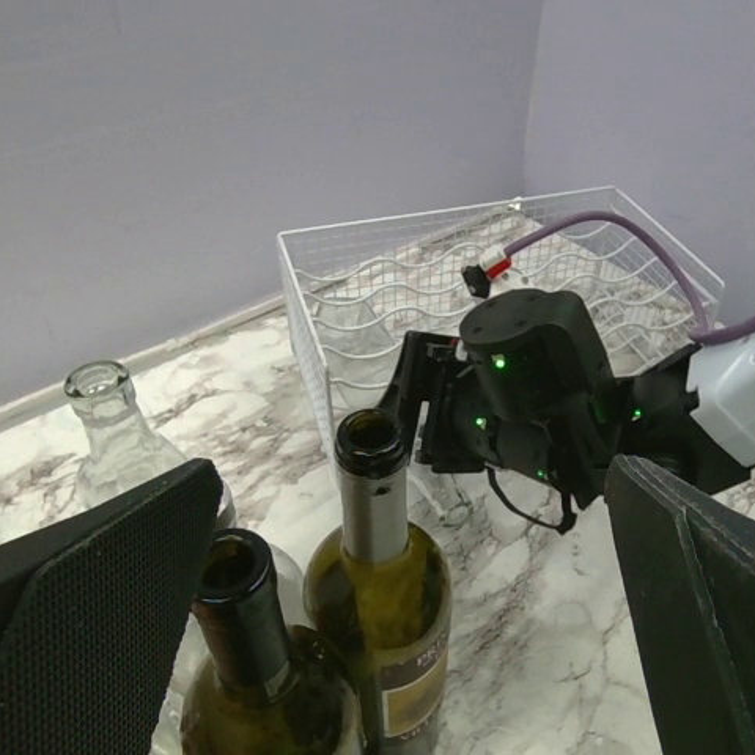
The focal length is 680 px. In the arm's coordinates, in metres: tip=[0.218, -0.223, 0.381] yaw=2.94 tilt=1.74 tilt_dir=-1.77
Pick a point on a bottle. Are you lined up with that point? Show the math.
Bottle: at (376, 574)
Going straight down, the gripper lands: below the image
Gap right in the image ~ -0.016 m
Gap up in the image ~ 0.078 m
Image right, in the arm's axes = (cos(yaw), sin(yaw)) = (cos(2.94), sin(2.94)) = (-0.980, 0.200)
Image up, in the arm's axes = (-sin(yaw), cos(yaw)) = (-0.200, -0.980)
Move = gap right * image right + gap up * image up = -0.016 * (-0.980, 0.200) + 0.078 * (-0.200, -0.980) = (0.000, -0.080) m
Goal = tip + move = (0.218, -0.223) + (0.000, -0.080) = (0.218, -0.303) m
Length of the move = sqrt(0.000**2 + (-0.080)**2) = 0.080 m
Lined up (within 0.02 m)? 0.080 >= 0.02, so no
